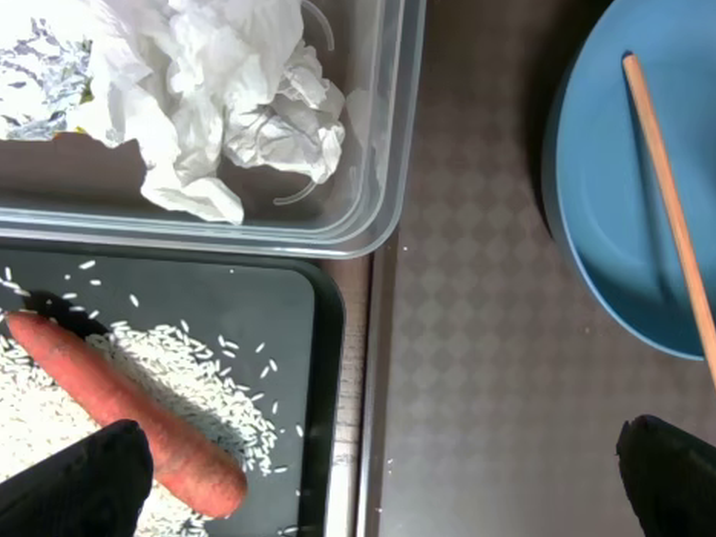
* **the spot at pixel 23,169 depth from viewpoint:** 228 millimetres.
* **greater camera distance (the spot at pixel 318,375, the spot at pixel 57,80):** The spot at pixel 318,375.
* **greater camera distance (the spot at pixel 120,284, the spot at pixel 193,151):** The spot at pixel 120,284.
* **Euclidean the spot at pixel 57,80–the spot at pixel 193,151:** 56 millimetres.
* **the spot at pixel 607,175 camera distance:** 273 millimetres.
